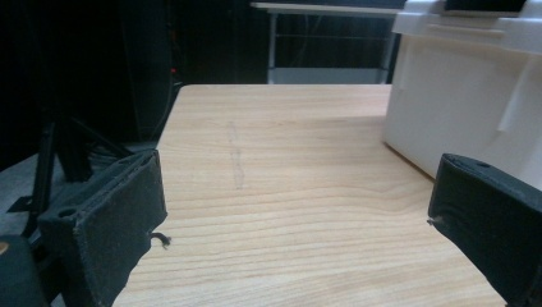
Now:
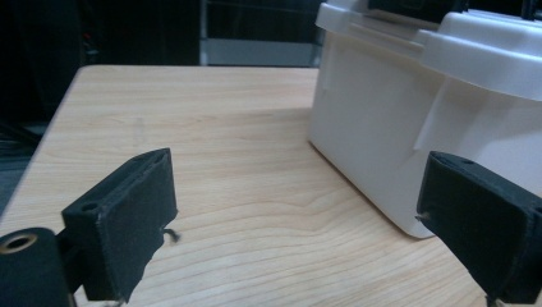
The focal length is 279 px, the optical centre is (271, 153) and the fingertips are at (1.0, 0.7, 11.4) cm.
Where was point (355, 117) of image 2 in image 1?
[433, 110]
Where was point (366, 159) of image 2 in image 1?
[445, 149]
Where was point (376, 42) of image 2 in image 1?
[454, 37]
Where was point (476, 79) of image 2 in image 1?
out of view
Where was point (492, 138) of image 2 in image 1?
out of view
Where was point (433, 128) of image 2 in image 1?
[519, 108]
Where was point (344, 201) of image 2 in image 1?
[423, 191]
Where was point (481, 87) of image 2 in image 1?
out of view
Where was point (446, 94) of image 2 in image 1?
[531, 73]
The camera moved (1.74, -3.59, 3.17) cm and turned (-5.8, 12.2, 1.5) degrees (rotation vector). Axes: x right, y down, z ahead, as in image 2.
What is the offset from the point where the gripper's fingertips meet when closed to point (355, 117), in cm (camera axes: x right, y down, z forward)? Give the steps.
Match in image 1: (433, 110)
Lens distortion: small
Without the rotation = (433, 110) rotated by (5.8, -12.2, -1.5) degrees = (362, 83)
Disparity in y = 83 - 117 = -34 px
Pixels from centre = 83 - 153 = -70 px
Depth = (focal length * move down - pixels from centre * move ahead) / disparity = (279 * (-3.59) - (-70) * 3.17) / (-34) = (-1001.61 - (-221.9)) / (-34) = -779.71 / (-34) = 22.9 cm
Right of the camera = (x - centre x) * depth / focal length = (355 - 271) * 22.9 / 279 = 6.9 cm
Down from the camera = (y - centre y) * depth / focal length = (117 - 153) * 22.9 / 279 = -3.0 cm
Offset = (right, down, depth) - fingertips = (6.9, -3.0, 22.9) - (1.0, 0.7, 11.4) = (5.9, -3.7, 11.5) cm
Between the fingers? no
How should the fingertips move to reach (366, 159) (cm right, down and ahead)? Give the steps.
Match in image 1: (445, 149)
Lens distortion: small
Without the rotation = (445, 149) rotated by (5.8, -12.2, -1.5) degrees = (372, 119)
Disparity in y = 119 - 159 = -40 px
Pixels from centre = 119 - 153 = -34 px
Depth = (focal length * move down - pixels from centre * move ahead) / disparity = (279 * (-3.59) - (-34) * 3.17) / (-40) = (-1001.61 - (-107.78)) / (-40) = -893.83 / (-40) = 22.3 cm
Right of the camera = (x - centre x) * depth / focal length = (366 - 271) * 22.3 / 279 = 7.6 cm
Down from the camera = (y - centre y) * depth / focal length = (159 - 153) * 22.3 / 279 = 0.5 cm
Offset = (right, down, depth) - fingertips = (7.6, 0.5, 22.3) - (1.0, 0.7, 11.4) = (6.6, -0.2, 10.9) cm
Between the fingers? no
